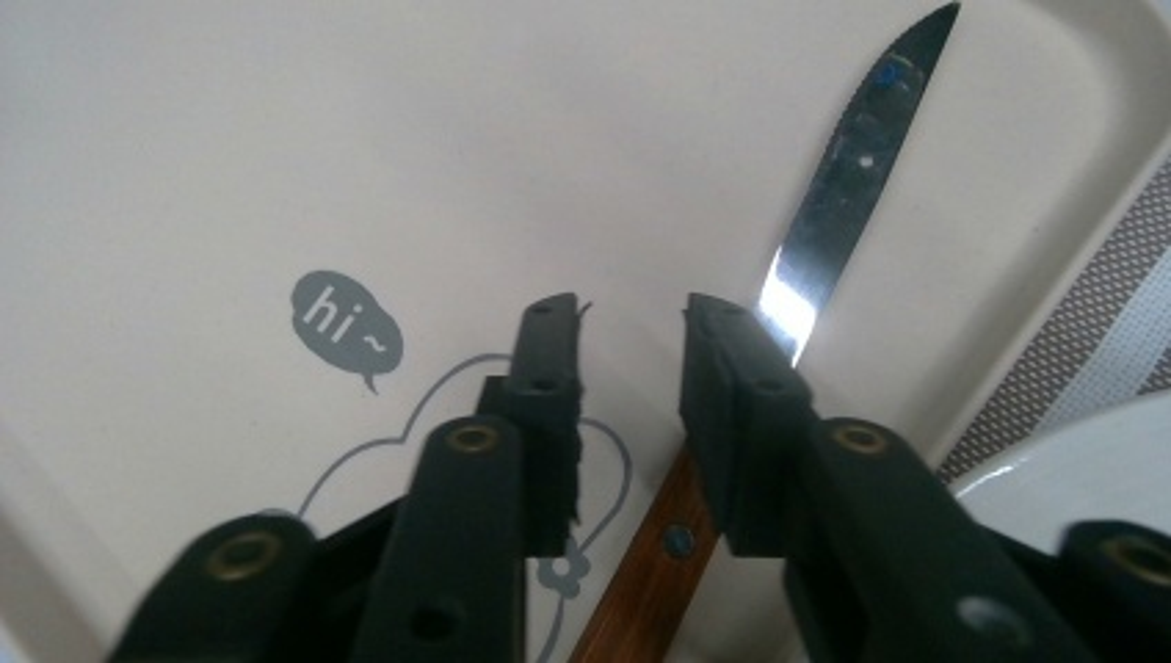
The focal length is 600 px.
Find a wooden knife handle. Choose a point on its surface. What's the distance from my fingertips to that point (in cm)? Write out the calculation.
Where the fingertips would meet: pixel (632, 366), depth ≈ 11.2 cm
Wooden knife handle: pixel (639, 611), depth ≈ 11.0 cm
Ahead = object depth - fingertip depth = 11.0 - 11.2 = -0.2 cm
Right of the fingertips ≈ 0.1 cm
Down from the fingertips ≈ 4.5 cm
Straight-line distance = √(ahead² + right² + down²) = √((-0.2)² + 0.1² + 4.5²) = 4.5 cm
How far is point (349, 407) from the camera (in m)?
0.13
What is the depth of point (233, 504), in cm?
12.9
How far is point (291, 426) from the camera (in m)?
0.13
